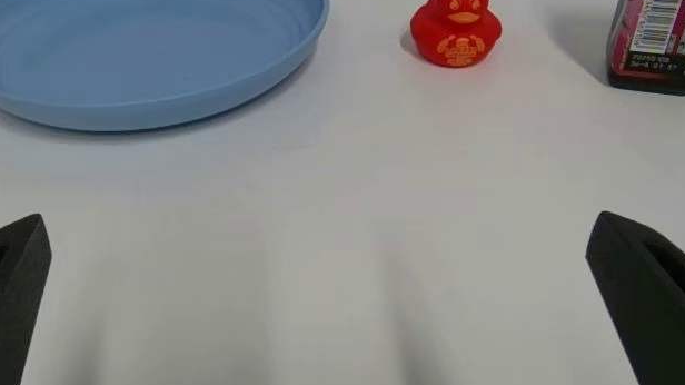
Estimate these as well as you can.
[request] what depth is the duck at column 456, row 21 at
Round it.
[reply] 0.38 m
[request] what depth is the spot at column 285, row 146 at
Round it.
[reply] 0.33 m
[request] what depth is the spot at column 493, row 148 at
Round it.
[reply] 0.33 m
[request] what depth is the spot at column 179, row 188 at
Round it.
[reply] 0.30 m
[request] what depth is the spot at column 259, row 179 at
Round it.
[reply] 0.31 m
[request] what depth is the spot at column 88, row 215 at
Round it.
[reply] 0.29 m
